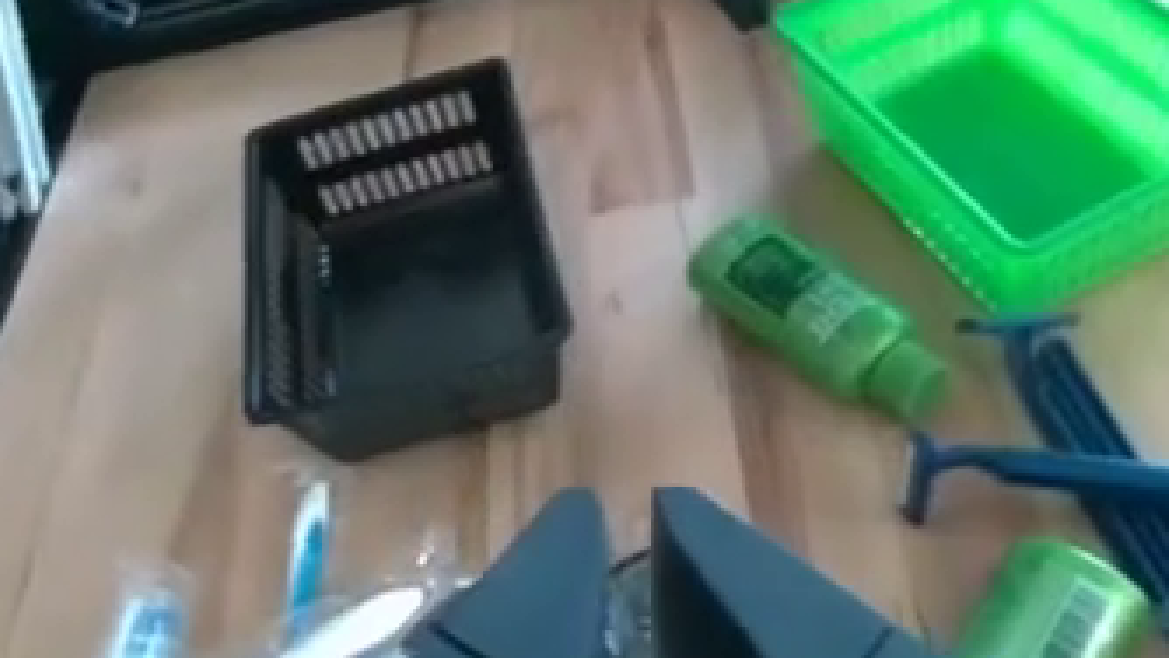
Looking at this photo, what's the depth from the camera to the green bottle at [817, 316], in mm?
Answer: Roughly 379 mm from the viewpoint.
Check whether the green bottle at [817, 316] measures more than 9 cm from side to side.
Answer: No
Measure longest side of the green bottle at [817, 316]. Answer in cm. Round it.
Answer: Estimated 10 cm.
